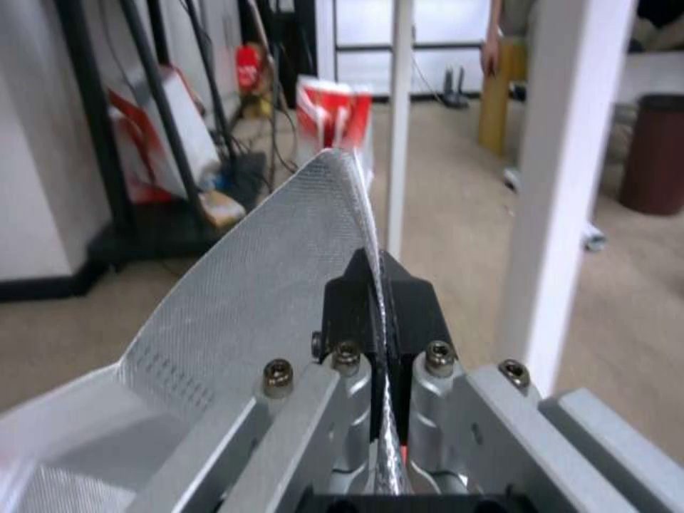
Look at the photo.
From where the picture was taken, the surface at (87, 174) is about 94.6 cm away.
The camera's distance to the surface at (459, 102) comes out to 265.6 cm.
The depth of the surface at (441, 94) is 281.7 cm.
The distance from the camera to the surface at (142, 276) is 95.8 cm.
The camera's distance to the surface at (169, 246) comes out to 93.4 cm.
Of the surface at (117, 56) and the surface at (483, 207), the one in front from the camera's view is the surface at (117, 56).
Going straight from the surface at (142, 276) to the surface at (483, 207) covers 111.3 cm.
